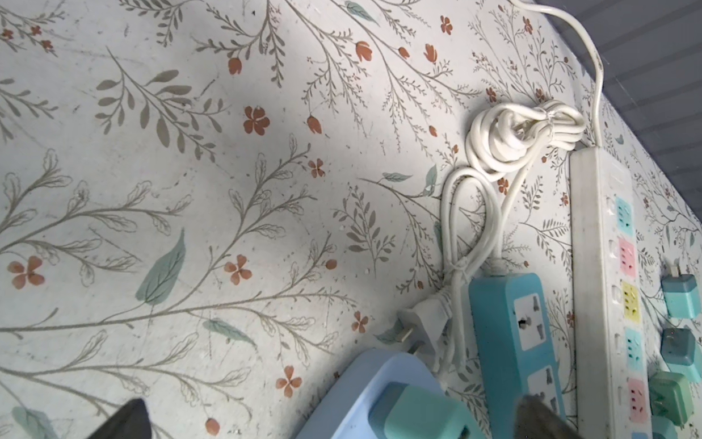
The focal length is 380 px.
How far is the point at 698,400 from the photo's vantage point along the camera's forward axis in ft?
1.784

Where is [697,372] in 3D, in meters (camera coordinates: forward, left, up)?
(0.487, -0.412, -0.170)

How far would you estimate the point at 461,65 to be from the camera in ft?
1.120

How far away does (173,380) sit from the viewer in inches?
6.88

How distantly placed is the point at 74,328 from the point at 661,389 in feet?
1.832

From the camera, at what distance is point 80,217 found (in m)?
0.161

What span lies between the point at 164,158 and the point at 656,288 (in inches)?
23.86

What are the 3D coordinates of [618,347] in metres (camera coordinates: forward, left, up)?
(0.367, -0.242, -0.108)

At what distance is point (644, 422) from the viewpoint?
14.85 inches

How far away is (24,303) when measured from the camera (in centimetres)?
14.6

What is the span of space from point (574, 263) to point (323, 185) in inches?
11.83

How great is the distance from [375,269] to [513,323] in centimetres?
10.8

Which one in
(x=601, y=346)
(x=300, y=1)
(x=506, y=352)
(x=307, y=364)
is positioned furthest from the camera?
(x=601, y=346)

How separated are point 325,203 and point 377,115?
0.079 m

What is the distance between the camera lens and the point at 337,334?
9.03 inches

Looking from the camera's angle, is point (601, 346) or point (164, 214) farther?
point (601, 346)

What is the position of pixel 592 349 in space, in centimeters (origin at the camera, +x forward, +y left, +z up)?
(36.8, -22.0, -11.0)

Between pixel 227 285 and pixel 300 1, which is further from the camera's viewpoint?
pixel 300 1

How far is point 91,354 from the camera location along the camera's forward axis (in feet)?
0.516

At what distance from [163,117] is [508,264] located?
289 mm

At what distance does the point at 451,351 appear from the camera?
28.2cm

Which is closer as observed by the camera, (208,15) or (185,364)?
(185,364)

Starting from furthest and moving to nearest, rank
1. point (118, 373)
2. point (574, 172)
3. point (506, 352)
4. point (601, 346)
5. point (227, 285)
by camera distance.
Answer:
point (574, 172)
point (601, 346)
point (506, 352)
point (227, 285)
point (118, 373)
